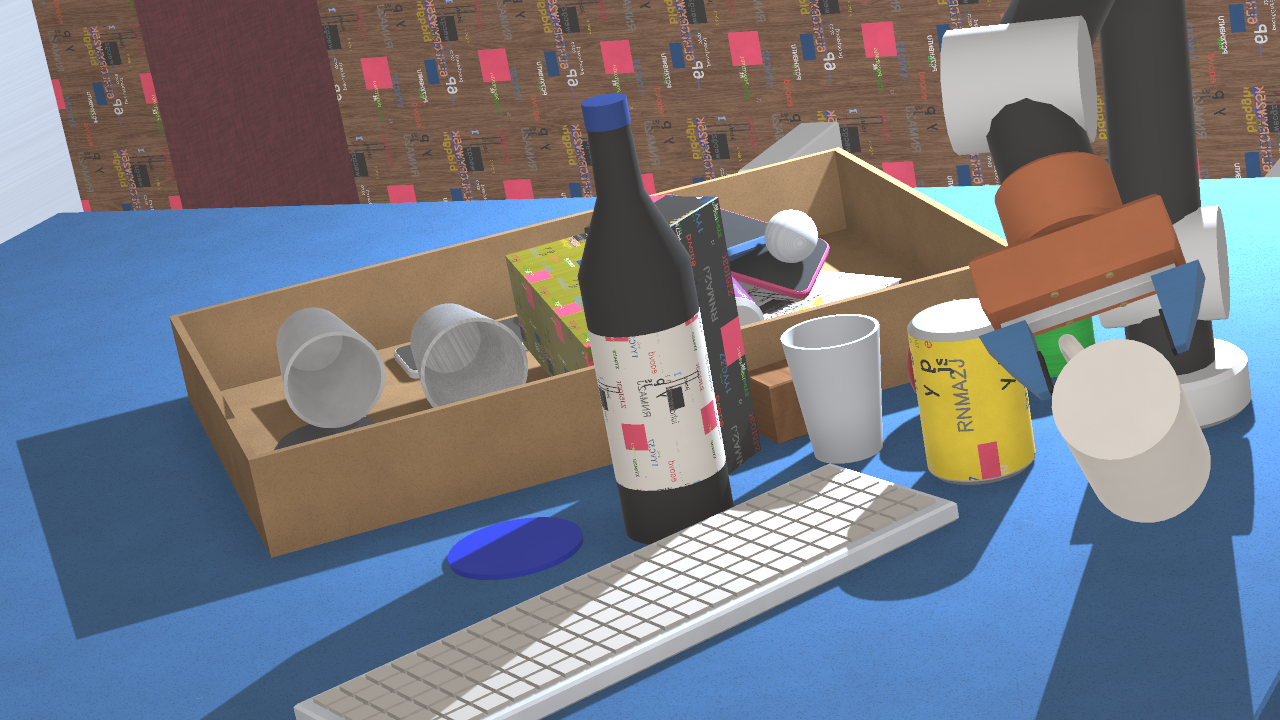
The distance from the point at [81, 307] to the coaster at [515, 548] is 90 cm.
Of the cup at [465, 354] and the coaster at [515, 548], the one with the larger depth is the cup.
From the lens, the point at [398, 717] is about 170 cm away.
The keyboard at [644, 604] is at a depth of 179 cm.
Comparing how far the can at [967, 398] and the point at [991, 164] are from the camera, the nearer is the can at [967, 398].
The estimated distance from the can at [967, 398] to the point at [421, 559] is 39 cm.
